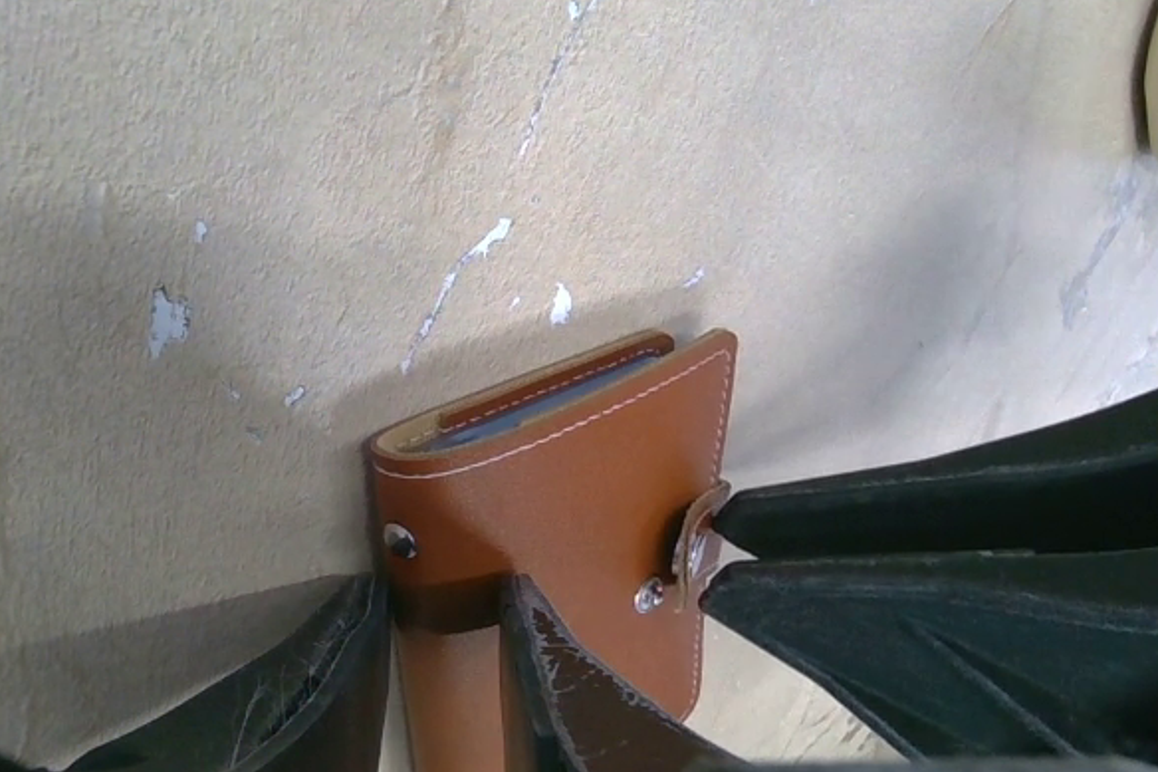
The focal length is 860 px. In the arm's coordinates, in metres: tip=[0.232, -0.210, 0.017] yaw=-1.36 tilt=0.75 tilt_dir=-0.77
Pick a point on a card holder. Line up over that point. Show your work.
Card holder: at (546, 481)
Spot straight below the gripper: (442, 594)
Error right in the image ≈ 0.019 m
Error up in the image ≈ 0.018 m
Image right, in the arm's axes = (cos(yaw), sin(yaw)) = (cos(-1.36), sin(-1.36)) = (0.209, -0.978)
Image up, in the arm's axes = (-sin(yaw), cos(yaw)) = (0.978, 0.209)
Move = error right * image right + error up * image up = 0.019 * (0.209, -0.978) + 0.018 * (0.978, 0.209) = (0.022, -0.015) m
New position = tip + move = (0.232, -0.210) + (0.022, -0.015) = (0.254, -0.225) m
Length of the move = sqrt(0.022^2 + (-0.015)^2) = 0.027 m
Already lined up (within 0.02 m)? 0.027 >= 0.02, so no
